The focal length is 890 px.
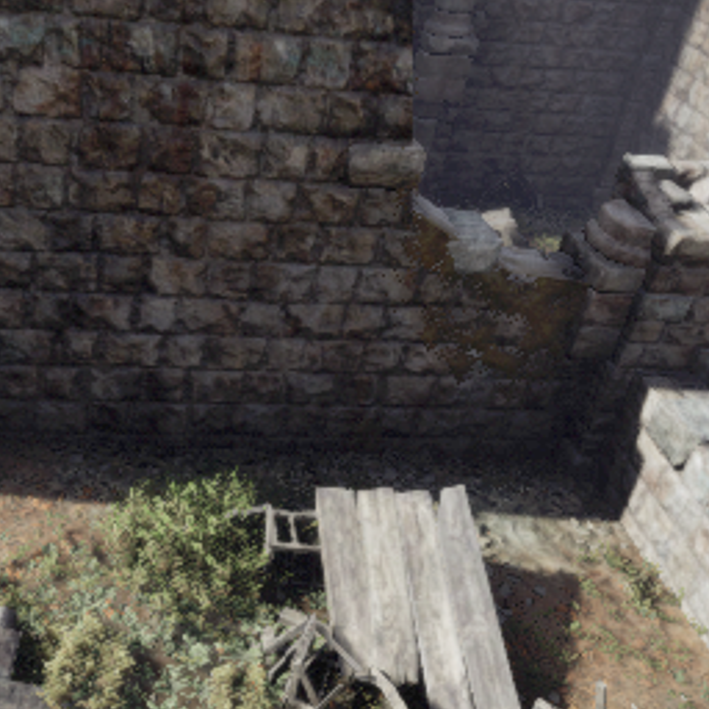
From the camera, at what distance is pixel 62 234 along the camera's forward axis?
8.52 m

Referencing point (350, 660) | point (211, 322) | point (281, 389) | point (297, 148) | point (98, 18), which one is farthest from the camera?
point (281, 389)

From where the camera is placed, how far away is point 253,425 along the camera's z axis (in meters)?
10.5

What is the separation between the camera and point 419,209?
9.71m

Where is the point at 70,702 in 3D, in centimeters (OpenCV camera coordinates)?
(-239, 288, 728)

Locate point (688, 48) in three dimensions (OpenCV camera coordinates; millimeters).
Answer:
(6365, -6007, 17938)

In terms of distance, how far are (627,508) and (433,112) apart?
10026 millimetres

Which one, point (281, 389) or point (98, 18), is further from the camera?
point (281, 389)

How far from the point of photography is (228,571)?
838 cm

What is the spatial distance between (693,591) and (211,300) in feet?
19.0

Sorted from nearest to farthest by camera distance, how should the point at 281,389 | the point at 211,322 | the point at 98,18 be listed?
the point at 98,18 → the point at 211,322 → the point at 281,389

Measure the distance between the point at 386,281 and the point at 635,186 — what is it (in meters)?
3.05

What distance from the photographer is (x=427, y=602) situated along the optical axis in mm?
8322

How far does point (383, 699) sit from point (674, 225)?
563cm

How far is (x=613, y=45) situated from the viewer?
61.4 feet

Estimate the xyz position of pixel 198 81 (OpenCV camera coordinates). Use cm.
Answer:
(-147, -253, 794)

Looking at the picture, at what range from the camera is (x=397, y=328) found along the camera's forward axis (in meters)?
10.1

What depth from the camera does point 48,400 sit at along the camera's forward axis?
380 inches

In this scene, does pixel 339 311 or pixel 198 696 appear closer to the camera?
pixel 198 696

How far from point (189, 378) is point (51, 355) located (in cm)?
156

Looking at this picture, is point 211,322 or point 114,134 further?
point 211,322

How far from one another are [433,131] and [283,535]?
11.3m

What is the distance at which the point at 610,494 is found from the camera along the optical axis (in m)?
11.2
